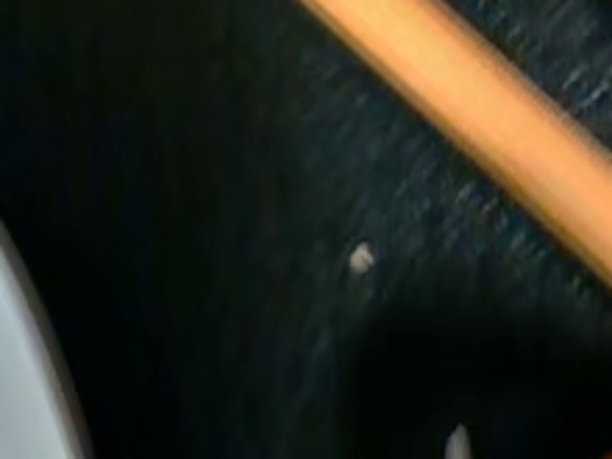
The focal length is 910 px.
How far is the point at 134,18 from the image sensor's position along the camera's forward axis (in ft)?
0.298

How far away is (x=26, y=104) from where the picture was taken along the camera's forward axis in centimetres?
9.3

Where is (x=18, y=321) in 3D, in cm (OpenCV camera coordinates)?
(-3.1, 1.0, 9.3)

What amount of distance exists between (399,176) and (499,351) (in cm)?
1.9

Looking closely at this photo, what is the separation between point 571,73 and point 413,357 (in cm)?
3.0

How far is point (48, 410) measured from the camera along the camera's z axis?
0.093m

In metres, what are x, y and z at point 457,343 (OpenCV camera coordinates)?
(0.014, 0.011, 0.092)

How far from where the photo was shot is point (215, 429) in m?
0.096

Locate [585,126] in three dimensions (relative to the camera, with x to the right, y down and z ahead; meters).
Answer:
(0.024, -0.009, 0.088)

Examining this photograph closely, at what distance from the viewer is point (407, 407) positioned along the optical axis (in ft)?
0.306

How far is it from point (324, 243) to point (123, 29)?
1.17 inches

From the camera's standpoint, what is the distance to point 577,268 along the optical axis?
90 mm

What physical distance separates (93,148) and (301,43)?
2.4 centimetres

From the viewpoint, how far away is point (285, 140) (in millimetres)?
91

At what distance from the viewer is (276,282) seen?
0.093 metres

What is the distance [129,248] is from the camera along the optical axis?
0.308 ft

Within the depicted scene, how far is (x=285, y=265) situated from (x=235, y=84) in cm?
1.9
